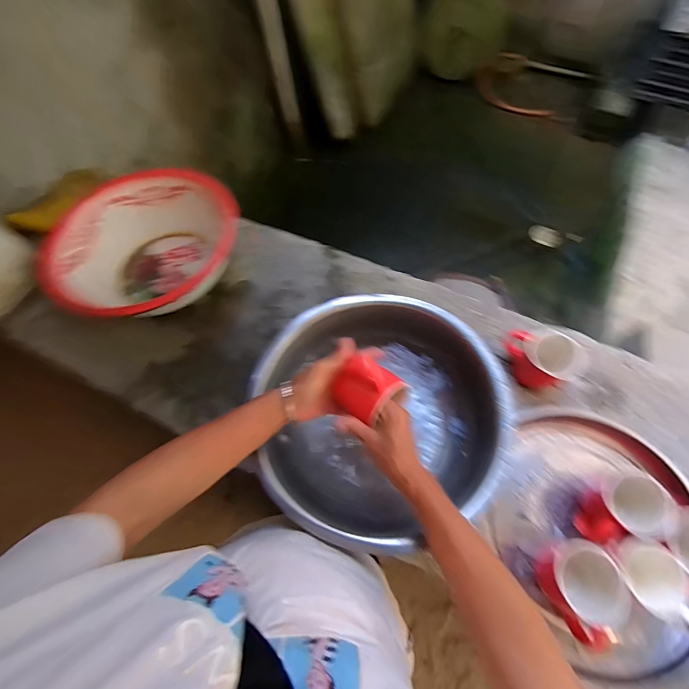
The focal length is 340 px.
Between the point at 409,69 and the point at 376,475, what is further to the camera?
the point at 409,69

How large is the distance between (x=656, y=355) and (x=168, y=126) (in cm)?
142.4

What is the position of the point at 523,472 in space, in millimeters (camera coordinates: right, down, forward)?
(278, 198, 535)

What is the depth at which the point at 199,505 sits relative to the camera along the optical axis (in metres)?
0.49

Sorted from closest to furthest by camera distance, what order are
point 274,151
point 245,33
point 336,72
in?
point 245,33 < point 274,151 < point 336,72

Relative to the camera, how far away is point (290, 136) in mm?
1718

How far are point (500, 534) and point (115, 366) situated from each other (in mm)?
695

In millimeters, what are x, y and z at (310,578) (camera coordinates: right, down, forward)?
(-33, 229, 337)

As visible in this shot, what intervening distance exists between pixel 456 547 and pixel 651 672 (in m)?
0.35

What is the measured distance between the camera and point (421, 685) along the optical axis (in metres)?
1.02

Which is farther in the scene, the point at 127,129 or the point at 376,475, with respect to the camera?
the point at 127,129

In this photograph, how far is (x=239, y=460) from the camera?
41.8cm

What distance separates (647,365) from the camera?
60.0 centimetres

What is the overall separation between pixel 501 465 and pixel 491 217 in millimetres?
1953

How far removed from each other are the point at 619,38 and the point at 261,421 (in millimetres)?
2676

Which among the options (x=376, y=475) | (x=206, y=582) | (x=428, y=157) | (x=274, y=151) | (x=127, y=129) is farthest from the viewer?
(x=428, y=157)

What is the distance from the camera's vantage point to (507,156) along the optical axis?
198.4 centimetres

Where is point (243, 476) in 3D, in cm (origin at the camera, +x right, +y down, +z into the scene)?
(-15.3, 20.0, 52.3)

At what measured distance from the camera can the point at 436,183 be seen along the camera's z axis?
6.759 ft

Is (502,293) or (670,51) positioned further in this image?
(670,51)

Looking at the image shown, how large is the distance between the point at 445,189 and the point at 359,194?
1.737 feet

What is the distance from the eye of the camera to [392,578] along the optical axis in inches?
45.87

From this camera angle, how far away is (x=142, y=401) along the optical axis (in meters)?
0.63
